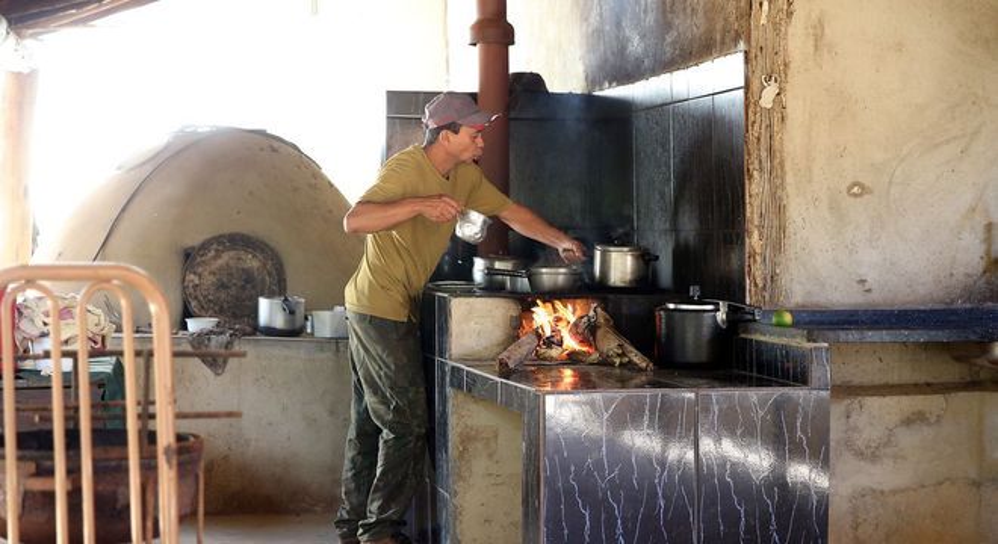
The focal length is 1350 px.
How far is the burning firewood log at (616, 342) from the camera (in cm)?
622.7
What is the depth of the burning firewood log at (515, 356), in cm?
603.1
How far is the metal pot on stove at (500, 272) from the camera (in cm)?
679.3
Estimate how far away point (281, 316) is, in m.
8.008
